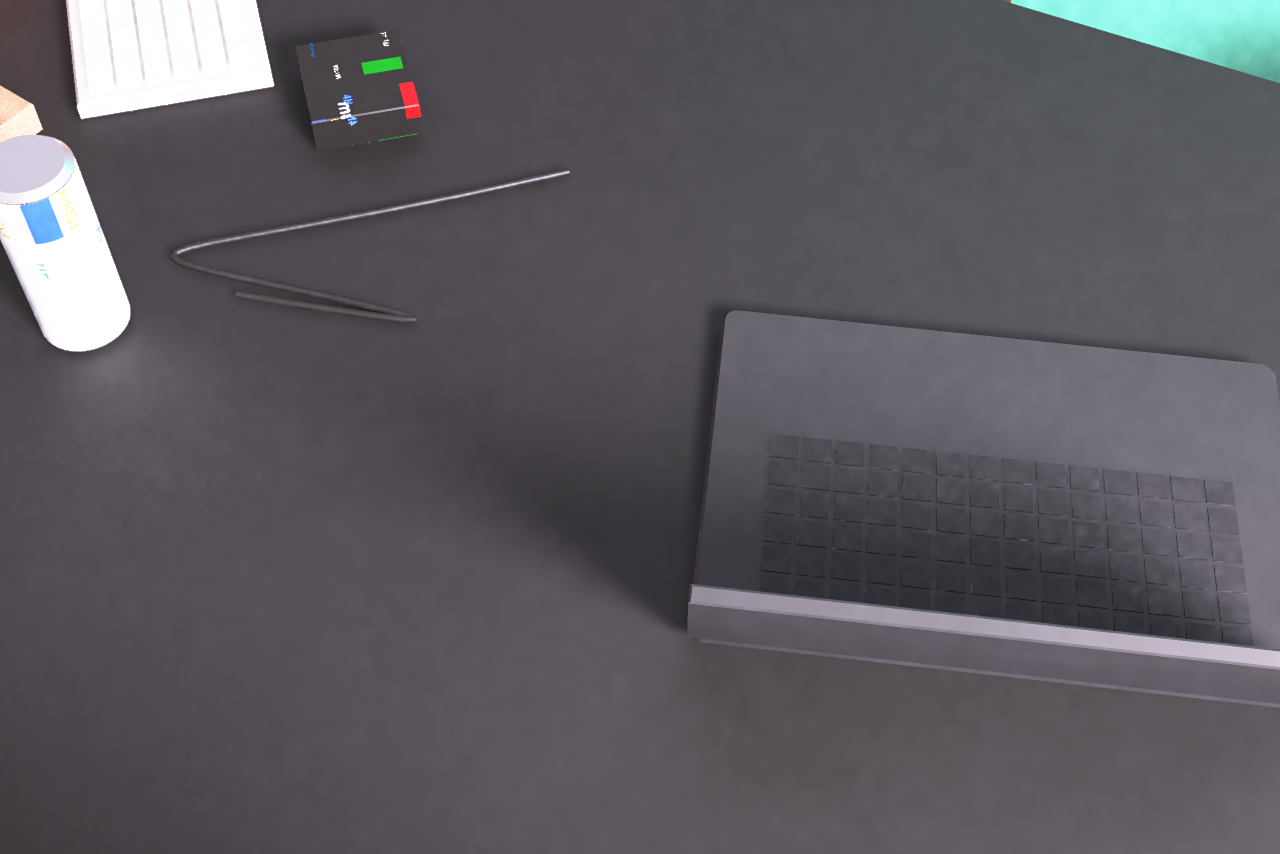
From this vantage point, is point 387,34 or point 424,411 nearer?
point 424,411

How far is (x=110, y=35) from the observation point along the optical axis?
108.9 centimetres

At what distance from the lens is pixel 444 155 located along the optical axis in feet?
3.43

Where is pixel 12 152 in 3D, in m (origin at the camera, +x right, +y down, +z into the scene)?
(-0.342, -0.150, 0.851)

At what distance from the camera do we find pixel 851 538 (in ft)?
2.82

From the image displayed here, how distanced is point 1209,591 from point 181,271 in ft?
2.10

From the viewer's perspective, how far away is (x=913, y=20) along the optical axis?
1.14m

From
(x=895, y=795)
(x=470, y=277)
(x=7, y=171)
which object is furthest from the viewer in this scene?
(x=470, y=277)

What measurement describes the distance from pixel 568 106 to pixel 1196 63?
0.45 meters

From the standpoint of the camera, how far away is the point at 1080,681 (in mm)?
817

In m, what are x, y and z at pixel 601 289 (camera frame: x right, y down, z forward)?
(-0.024, -0.086, 0.979)

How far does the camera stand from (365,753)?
79.3 centimetres

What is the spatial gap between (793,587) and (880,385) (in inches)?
5.94

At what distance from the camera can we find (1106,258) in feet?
3.29

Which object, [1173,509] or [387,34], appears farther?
[387,34]

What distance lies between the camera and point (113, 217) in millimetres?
1006

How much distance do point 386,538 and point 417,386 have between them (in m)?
0.11
